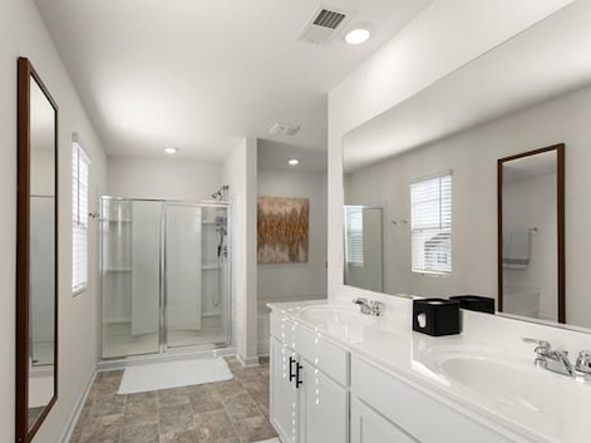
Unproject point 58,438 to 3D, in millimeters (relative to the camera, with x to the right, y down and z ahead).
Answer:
(-1493, 1365, 1911)

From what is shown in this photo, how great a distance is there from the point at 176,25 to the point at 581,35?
1.76 meters

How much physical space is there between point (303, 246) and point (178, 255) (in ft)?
7.92

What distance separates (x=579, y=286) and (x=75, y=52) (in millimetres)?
2773

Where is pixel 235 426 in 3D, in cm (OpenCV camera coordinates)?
(-46, 154, 242)

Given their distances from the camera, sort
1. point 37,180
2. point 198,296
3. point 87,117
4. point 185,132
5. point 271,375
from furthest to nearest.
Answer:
point 198,296 > point 185,132 > point 87,117 > point 271,375 > point 37,180

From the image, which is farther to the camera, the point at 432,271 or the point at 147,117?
the point at 147,117

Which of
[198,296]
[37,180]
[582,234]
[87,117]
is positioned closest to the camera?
[582,234]

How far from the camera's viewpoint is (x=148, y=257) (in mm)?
3972

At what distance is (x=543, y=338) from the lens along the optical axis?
1.33m

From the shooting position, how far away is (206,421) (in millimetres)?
2472

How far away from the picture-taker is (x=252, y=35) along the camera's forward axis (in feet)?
6.47

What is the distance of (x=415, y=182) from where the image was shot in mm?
1990

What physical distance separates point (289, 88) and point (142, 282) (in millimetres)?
2843

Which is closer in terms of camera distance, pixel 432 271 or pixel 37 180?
pixel 37 180

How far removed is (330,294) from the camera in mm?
2677

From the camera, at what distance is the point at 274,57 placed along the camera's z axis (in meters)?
2.21

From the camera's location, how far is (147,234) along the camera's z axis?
399 centimetres

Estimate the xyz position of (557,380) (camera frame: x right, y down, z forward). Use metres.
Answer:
(0.84, 0.52, 1.15)

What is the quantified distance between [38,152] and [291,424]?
2096 mm

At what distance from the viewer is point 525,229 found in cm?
146

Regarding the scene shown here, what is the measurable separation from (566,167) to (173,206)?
3.75 m
